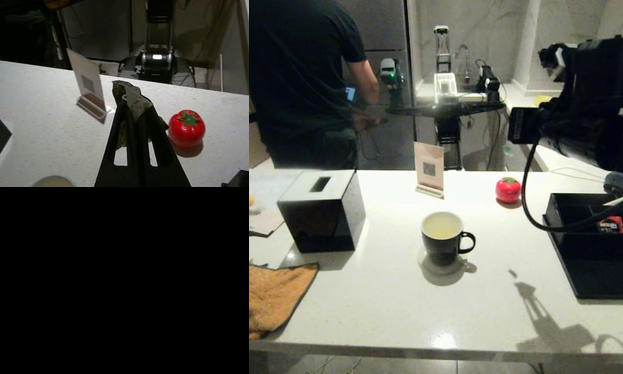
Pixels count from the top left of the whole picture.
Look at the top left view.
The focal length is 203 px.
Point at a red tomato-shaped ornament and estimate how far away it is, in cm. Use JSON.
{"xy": [186, 127], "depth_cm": 40.7}
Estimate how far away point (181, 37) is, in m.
1.637
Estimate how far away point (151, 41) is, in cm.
146.0
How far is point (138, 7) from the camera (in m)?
1.562
